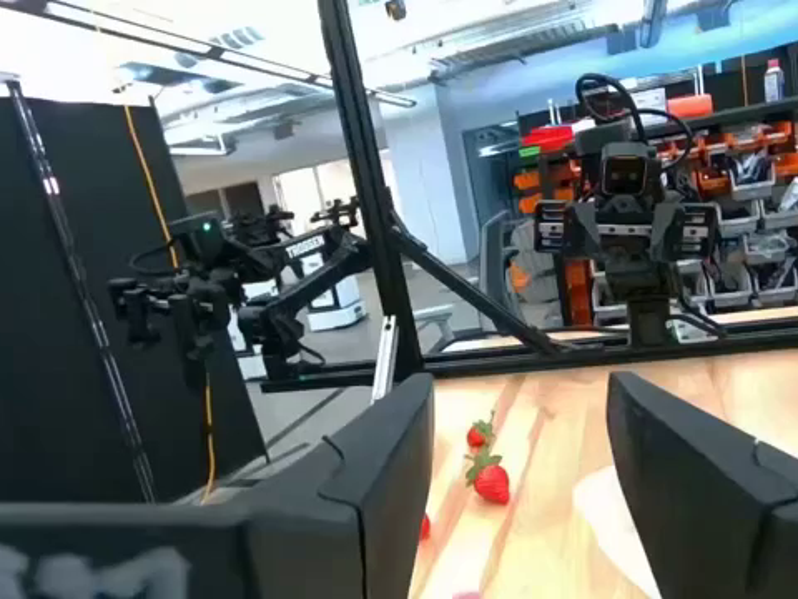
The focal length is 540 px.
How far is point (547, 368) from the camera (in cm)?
76.9
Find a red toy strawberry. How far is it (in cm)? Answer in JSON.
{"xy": [489, 480], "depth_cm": 46.8}
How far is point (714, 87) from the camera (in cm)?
377.8
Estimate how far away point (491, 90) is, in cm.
506.2
